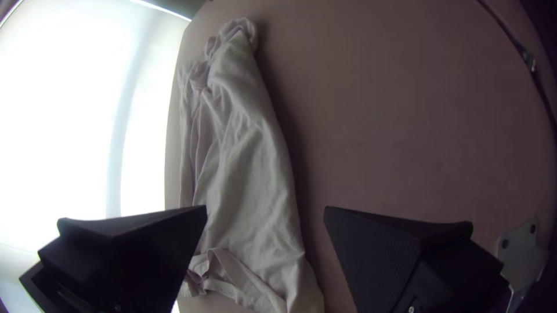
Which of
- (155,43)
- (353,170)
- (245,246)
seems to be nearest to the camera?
(353,170)

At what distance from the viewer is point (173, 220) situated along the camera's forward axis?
73mm

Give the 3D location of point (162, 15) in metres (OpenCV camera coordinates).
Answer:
(-0.578, -0.817, 0.799)

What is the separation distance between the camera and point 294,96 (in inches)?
9.16

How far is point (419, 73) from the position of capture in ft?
0.421

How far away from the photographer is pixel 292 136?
228 mm

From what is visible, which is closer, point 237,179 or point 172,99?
point 237,179

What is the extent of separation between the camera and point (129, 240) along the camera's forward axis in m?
0.047

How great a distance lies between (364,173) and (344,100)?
0.076 m

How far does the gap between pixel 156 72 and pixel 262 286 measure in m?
0.893

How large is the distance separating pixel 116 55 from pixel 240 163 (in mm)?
826

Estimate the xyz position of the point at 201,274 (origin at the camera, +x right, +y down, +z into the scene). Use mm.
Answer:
(-112, 201, 300)

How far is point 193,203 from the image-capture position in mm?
360

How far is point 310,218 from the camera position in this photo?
19.7cm

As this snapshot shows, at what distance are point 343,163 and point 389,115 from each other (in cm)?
6.3

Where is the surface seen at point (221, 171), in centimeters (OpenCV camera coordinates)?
(-6.3, 1.7, 29.2)

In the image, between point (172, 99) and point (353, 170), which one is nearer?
point (353, 170)

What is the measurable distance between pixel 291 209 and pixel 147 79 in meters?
0.824

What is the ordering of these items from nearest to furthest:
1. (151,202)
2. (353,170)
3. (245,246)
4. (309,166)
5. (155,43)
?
(353,170)
(309,166)
(245,246)
(151,202)
(155,43)

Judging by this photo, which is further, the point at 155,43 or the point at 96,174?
the point at 155,43

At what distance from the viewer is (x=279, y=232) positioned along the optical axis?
8.71 inches

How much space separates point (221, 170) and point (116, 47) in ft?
2.761

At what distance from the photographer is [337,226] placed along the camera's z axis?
0.305ft
